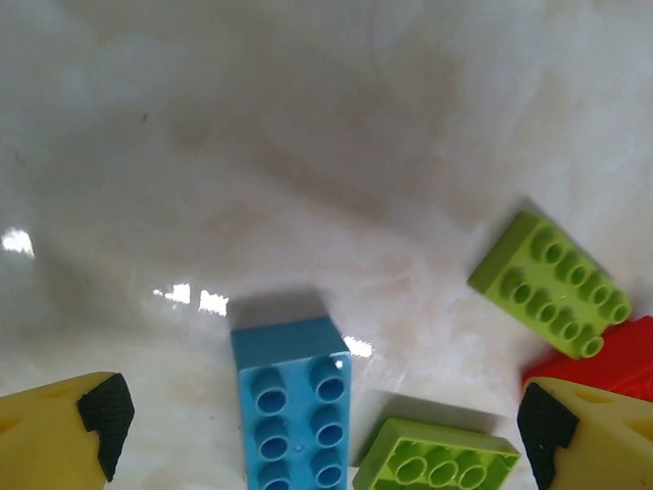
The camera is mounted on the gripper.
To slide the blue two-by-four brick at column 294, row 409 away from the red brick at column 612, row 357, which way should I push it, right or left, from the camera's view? left
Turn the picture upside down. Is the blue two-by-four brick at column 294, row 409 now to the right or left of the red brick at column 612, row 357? right
